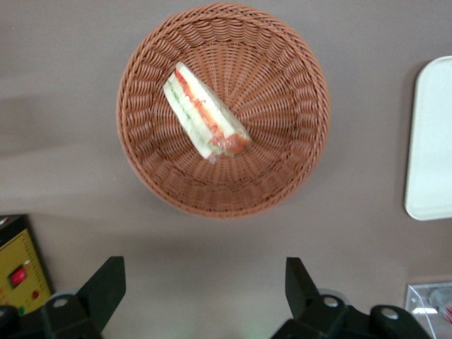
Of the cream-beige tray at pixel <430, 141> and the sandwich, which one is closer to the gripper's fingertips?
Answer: sandwich
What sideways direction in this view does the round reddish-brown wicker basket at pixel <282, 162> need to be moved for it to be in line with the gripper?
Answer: left
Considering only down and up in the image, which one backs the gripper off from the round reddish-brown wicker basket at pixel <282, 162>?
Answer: down
